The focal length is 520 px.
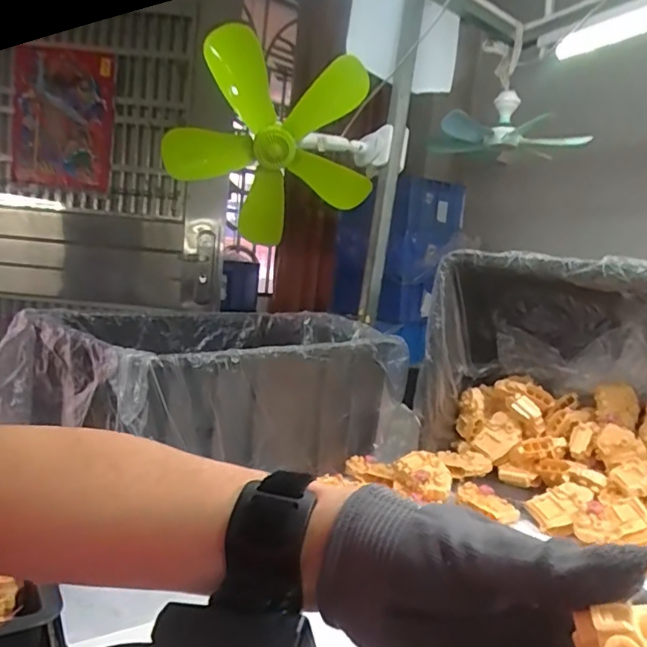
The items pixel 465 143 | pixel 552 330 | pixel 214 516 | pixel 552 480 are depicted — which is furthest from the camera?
pixel 465 143

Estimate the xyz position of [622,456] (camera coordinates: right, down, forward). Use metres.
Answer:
(0.486, 0.217, 0.855)

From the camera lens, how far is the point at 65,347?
0.675 metres

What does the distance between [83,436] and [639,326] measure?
937 millimetres

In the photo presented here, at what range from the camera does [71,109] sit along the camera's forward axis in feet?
5.199

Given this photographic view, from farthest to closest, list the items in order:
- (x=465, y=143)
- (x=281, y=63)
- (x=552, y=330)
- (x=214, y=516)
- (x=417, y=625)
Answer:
1. (x=281, y=63)
2. (x=465, y=143)
3. (x=552, y=330)
4. (x=214, y=516)
5. (x=417, y=625)

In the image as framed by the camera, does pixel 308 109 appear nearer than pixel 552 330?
Yes

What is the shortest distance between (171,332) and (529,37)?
3.494ft

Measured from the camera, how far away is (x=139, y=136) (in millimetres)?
1689

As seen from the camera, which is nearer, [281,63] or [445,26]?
[445,26]

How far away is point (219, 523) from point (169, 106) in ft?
5.203

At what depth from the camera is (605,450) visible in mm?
863

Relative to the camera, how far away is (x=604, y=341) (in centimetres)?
95.5

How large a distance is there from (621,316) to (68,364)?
2.963ft

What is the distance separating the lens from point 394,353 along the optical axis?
2.973ft

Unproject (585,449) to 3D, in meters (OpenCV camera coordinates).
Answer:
(0.436, 0.209, 0.872)

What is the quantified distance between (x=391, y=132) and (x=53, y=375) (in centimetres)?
77.1

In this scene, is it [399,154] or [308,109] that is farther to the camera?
[399,154]

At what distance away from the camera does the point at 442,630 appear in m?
0.200

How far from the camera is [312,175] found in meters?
0.986

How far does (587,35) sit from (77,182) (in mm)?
1457

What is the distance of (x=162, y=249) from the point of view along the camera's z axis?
1798mm

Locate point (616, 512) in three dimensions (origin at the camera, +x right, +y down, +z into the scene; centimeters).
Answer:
(40.2, 25.9, 71.9)
